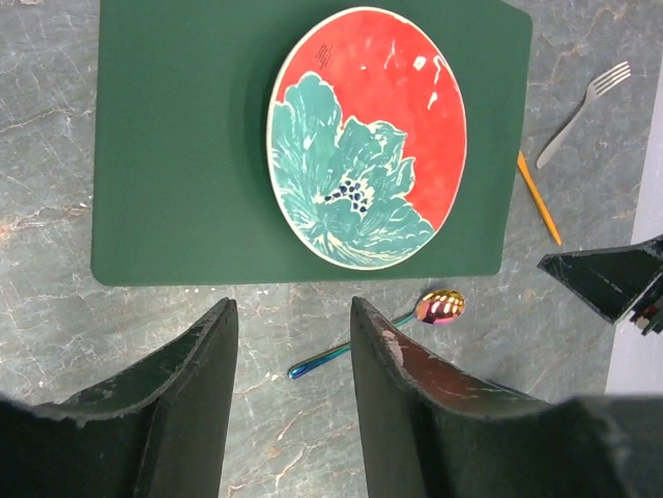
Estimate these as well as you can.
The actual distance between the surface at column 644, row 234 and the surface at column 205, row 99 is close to 73.6 cm.
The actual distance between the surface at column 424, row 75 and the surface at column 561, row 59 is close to 26.3 cm.
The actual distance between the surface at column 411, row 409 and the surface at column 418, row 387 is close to 0.9 cm.
